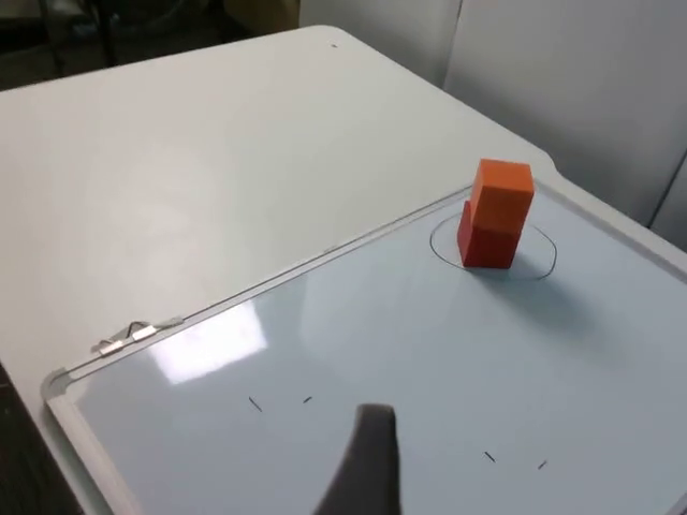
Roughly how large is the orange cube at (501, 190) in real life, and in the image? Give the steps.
True size ≈ 6.7 cm
Edge pixels: (496, 231), (506, 162)
Size in the image = √((506 - 496)² + (231 - 162)²) = 70 px
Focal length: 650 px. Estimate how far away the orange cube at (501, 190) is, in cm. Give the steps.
Distance = focal length × true size / size in the image = 650 × 6.7 / 70 = 62.2 cm
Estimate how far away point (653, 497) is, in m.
0.501
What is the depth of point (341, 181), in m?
0.780
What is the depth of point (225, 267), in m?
0.649
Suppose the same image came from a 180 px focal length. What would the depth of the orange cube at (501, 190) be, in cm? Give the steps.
Distance = focal length × true size / size in the image = 180 × 6.7 / 70 = 17.2 cm
